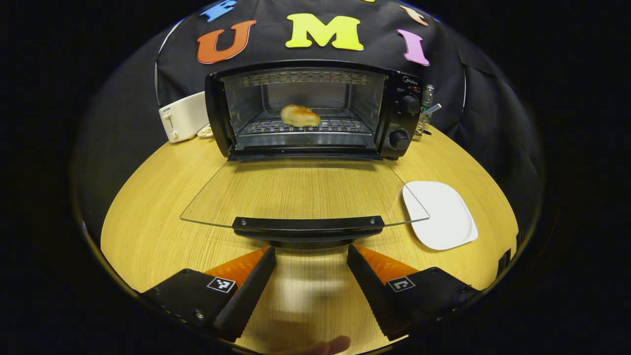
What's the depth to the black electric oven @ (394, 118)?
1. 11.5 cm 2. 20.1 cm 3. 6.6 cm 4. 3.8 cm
2

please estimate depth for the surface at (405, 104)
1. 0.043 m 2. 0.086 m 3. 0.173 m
3

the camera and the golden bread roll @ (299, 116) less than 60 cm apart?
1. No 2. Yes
2

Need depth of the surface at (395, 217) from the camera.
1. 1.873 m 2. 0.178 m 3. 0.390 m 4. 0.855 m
2

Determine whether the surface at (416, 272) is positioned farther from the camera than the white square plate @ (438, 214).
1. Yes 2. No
2

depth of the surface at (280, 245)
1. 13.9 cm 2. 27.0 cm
1

